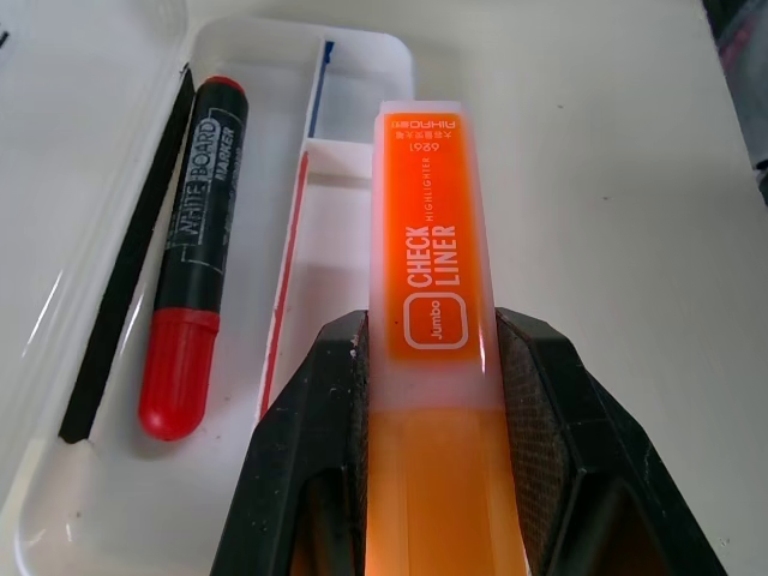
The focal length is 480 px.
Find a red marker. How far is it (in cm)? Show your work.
Pixel: (198, 253)
Edge pixels: (164, 254), (224, 264)
Apparent size = sqrt((224 - 164)^2 + (264 - 254)^2) = 61 px
Real size: about 1.7 cm
Distance from the camera = focal length * real size / apparent size = 480 * 1.7 / 61 = 13.4 cm
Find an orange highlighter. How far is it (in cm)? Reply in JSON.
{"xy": [429, 275], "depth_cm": 10.0}
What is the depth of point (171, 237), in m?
0.140
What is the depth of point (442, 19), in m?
0.231
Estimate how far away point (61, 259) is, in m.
0.127
